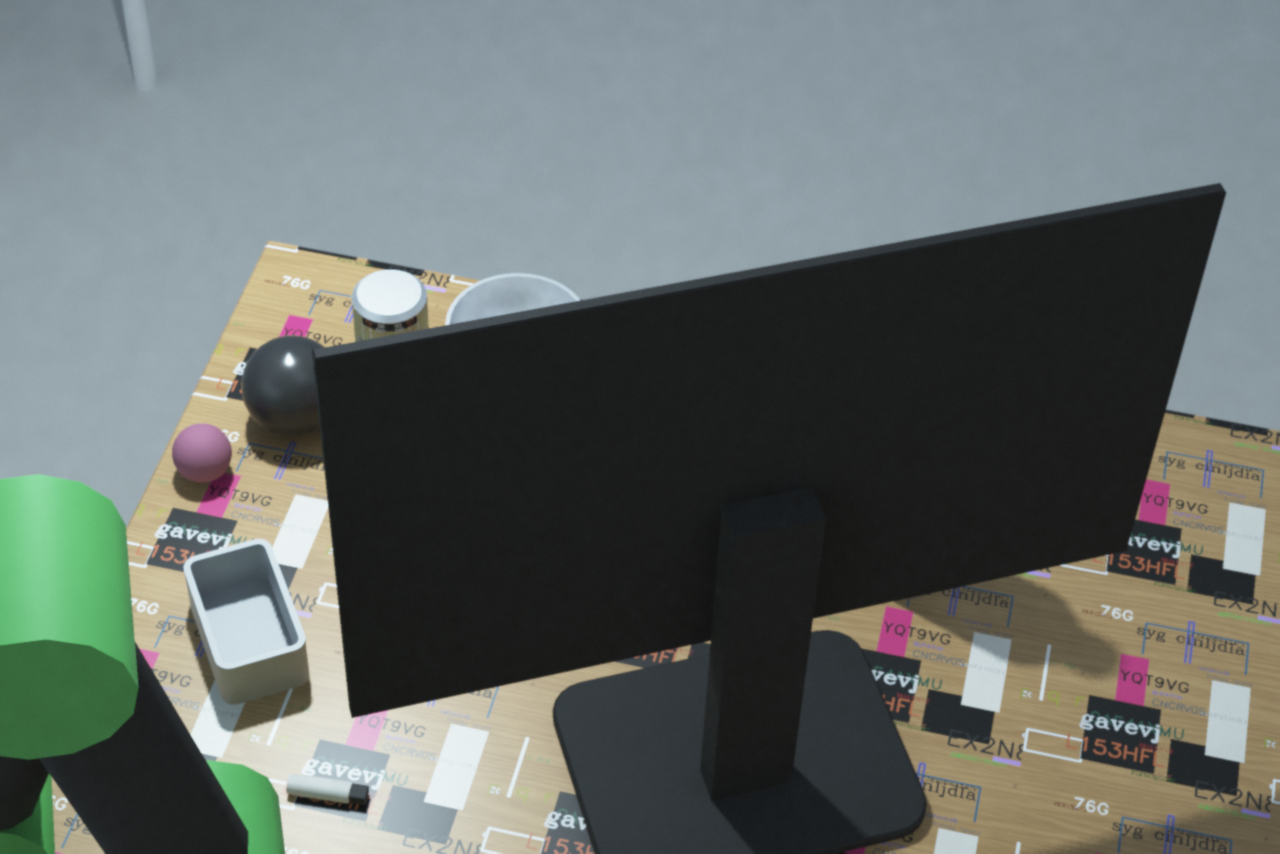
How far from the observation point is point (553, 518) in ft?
4.507

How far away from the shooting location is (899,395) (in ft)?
4.529

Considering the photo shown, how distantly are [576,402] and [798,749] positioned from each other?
41.0cm

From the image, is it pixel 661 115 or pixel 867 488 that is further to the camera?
pixel 661 115

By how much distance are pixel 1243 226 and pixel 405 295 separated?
1633mm

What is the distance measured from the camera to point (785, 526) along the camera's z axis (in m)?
1.397

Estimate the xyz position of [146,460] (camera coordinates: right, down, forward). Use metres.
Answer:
(-0.555, 0.038, 2.748)

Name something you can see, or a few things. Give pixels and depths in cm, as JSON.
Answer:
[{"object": "tray", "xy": [247, 621], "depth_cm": 168.6}, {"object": "ball", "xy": [201, 452], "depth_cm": 174.3}]

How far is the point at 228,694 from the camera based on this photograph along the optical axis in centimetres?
163.5

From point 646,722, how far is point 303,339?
1.275 ft

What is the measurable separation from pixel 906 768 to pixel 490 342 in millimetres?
514

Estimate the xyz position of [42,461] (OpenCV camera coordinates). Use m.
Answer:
(-0.671, 0.039, 2.743)

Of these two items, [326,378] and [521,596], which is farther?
[521,596]

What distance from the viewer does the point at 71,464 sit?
2.741 meters

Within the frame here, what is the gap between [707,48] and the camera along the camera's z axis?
3261mm

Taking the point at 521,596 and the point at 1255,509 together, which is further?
the point at 1255,509

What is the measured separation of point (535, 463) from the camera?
1335mm

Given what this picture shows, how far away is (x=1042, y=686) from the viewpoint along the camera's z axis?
1.672 meters
